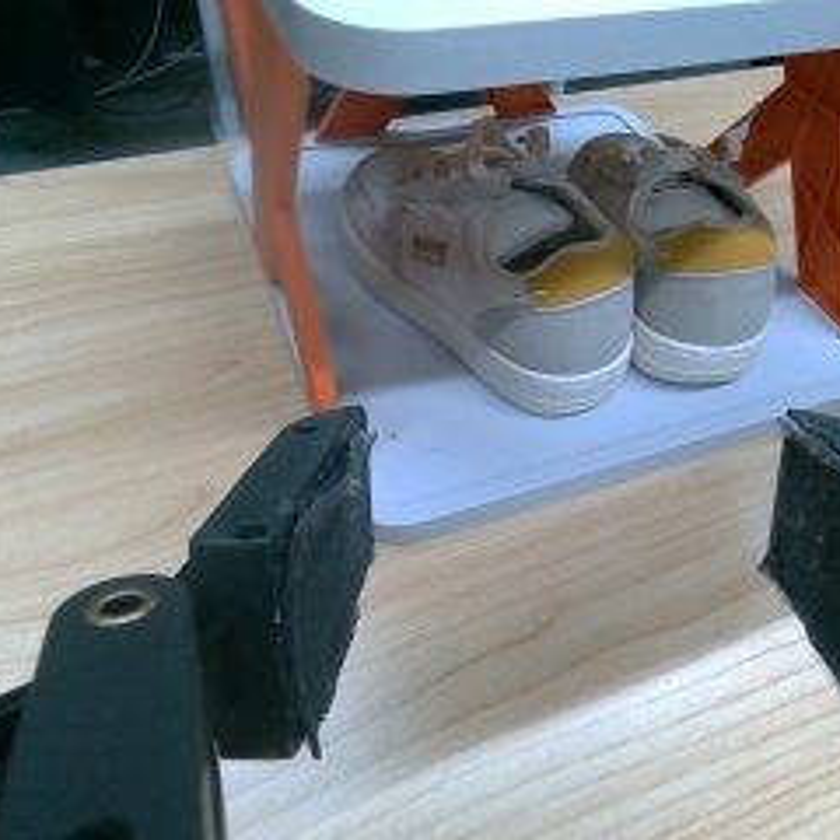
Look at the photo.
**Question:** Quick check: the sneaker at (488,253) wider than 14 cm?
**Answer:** No.

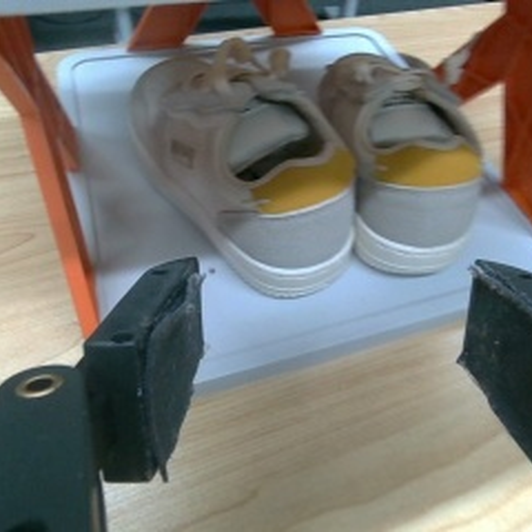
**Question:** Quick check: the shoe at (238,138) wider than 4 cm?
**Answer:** Yes.

